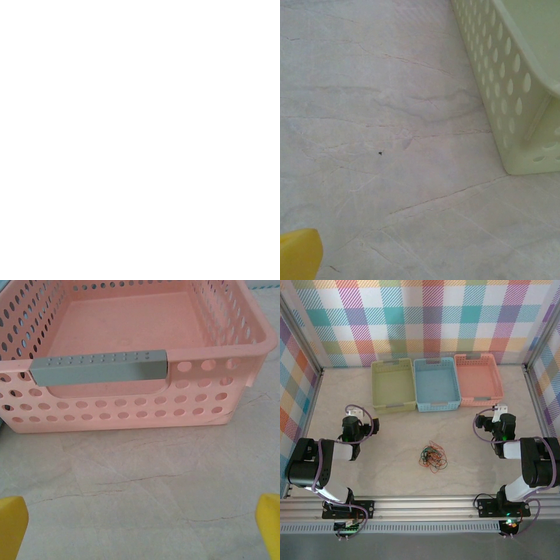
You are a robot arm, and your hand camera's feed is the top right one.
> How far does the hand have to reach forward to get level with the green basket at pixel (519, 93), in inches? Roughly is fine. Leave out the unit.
2
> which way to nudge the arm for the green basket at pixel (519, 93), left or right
right
